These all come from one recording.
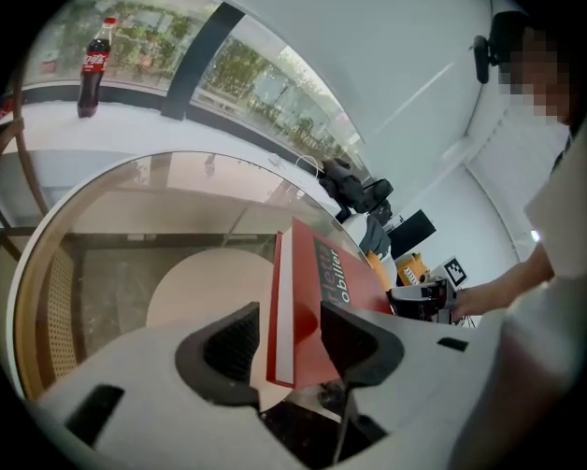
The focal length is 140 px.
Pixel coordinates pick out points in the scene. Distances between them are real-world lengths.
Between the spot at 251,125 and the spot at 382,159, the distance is ninety-five centimetres.
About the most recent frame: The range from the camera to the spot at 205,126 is thirty-eight centimetres.
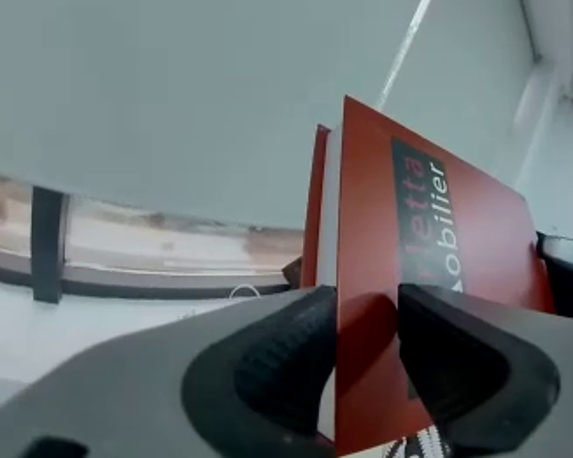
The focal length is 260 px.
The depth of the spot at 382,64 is seventy-two centimetres.
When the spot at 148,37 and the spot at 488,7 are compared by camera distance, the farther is the spot at 488,7.
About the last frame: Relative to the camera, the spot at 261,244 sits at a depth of one hundred sixteen centimetres.
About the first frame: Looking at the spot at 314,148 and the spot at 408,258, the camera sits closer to the spot at 314,148.
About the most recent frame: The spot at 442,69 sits eighty-six centimetres from the camera.
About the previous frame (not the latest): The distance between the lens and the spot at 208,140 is thirty-five centimetres.
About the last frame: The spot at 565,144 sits one hundred eighty centimetres from the camera.
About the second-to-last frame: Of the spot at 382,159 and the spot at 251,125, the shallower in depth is the spot at 251,125.
